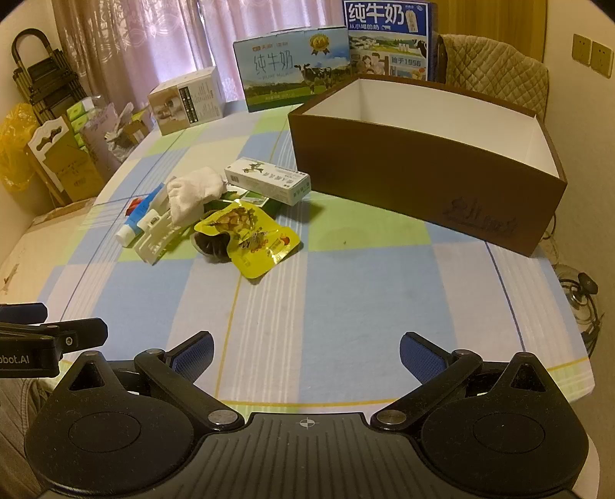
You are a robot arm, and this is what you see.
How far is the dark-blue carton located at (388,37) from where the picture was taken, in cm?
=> Depth: 51.0 cm.
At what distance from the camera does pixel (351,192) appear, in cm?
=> Somewhere near 37.6 cm.
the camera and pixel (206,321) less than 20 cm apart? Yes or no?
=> no
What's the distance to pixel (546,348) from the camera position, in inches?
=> It's roughly 8.3 in from the lens.
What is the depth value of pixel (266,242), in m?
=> Around 0.335 m.
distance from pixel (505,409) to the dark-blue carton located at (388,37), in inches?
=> Around 29.9 in, point to point.
